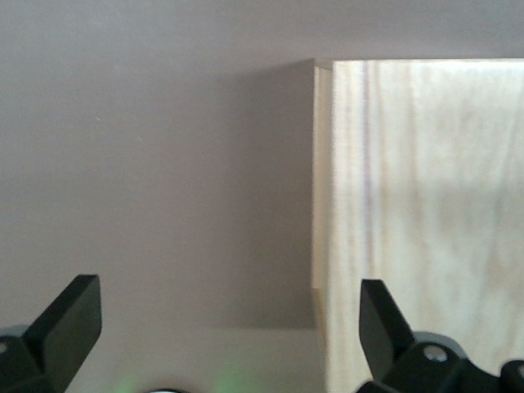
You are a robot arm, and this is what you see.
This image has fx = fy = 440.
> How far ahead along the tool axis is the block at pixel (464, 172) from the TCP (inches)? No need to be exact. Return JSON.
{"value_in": 10}
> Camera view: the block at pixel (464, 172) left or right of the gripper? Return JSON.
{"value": "right"}
